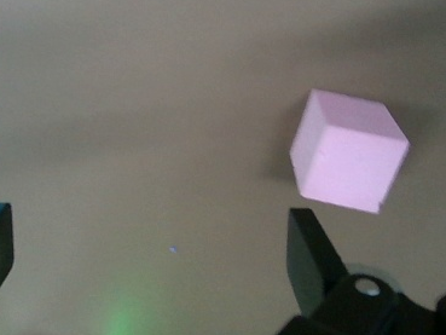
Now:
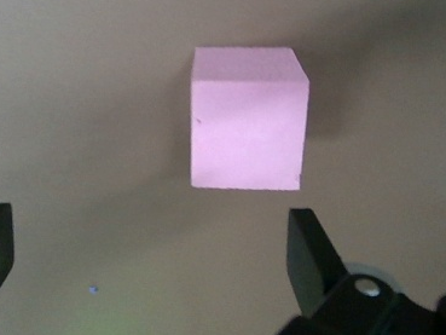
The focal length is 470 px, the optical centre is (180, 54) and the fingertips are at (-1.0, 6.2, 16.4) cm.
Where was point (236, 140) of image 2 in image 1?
[342, 170]
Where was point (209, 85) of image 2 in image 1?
[336, 130]
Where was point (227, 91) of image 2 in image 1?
[349, 136]
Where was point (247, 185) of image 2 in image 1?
[341, 203]
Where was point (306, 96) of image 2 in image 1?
[402, 151]
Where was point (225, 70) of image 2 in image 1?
[345, 119]
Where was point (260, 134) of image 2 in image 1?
[360, 169]
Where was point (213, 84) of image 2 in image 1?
[338, 129]
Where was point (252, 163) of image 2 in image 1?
[349, 188]
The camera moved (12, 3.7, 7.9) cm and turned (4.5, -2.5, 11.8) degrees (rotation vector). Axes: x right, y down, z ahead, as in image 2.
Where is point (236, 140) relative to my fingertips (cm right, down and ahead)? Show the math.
In image 1: (342, 170)
Lens distortion: small
Without the rotation = (342, 170) rotated by (-4.5, 2.5, -11.8) degrees = (394, 173)
Parallax in x = 394 − 236 = 158 px
Pixels from centre = 394 − 180 = 214 px
Depth = (focal length × move right − pixels from centre × move ahead) / parallax = (470 × 12 − 214 × 7.9) / 158 = (5640 − 1690.6) / 158 = 3949.4 / 158 = 25.0 cm
Right of the camera = (x − centre x) × depth / focal length = (236 − 180) × 25.0 / 470 = 3.0 cm
Down from the camera = (y − centre y) × depth / focal length = (140 − 54) × 25.0 / 470 = 4.6 cm
Offset = (right, down, depth) − fingertips = (3.0, 4.6, 25.0) − (-1.0, 6.2, 16.4) = (4.0, -1.6, 8.6) cm
Between the fingers? no
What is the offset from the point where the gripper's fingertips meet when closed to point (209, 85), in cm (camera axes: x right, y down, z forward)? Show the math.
In image 1: (336, 130)
Lens distortion: small
Without the rotation = (336, 130) rotated by (-4.5, 2.5, -11.8) degrees = (378, 133)
Parallax in x = 378 − 209 = 169 px
Pixels from centre = 378 − 180 = 198 px
Depth = (focal length × move right − pixels from centre × move ahead) / parallax = (470 × 12 − 198 × 7.9) / 169 = (5640 − 1564.2) / 169 = 4075.8 / 169 = 24.1 cm
Right of the camera = (x − centre x) × depth / focal length = (209 − 180) × 24.1 / 470 = 1.5 cm
Down from the camera = (y − centre y) × depth / focal length = (85 − 54) × 24.1 / 470 = 1.6 cm
Offset = (right, down, depth) − fingertips = (1.5, 1.6, 24.1) − (-1.0, 6.2, 16.4) = (2.5, -4.6, 7.7) cm
Between the fingers? no
